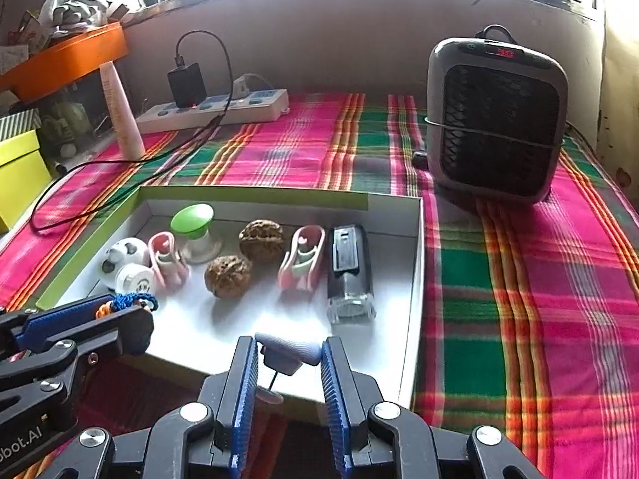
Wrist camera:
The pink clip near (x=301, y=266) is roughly 2.4 centimetres across.
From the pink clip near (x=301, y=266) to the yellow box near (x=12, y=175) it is 46.8 centimetres.
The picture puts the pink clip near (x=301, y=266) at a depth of 21.1 centimetres.
